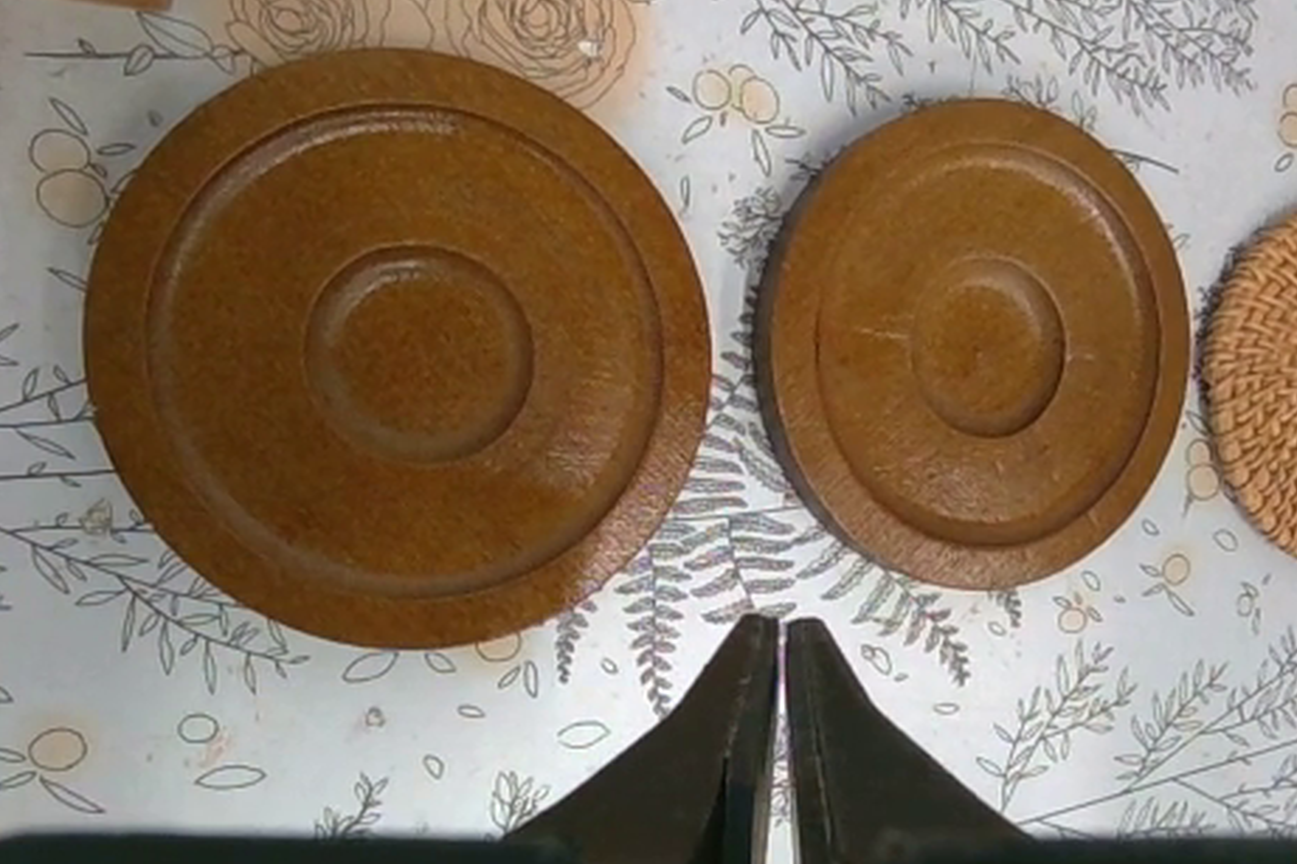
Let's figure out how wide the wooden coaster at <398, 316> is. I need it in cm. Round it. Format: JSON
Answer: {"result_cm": 11}
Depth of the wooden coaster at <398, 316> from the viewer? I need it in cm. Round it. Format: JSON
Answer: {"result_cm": 20}
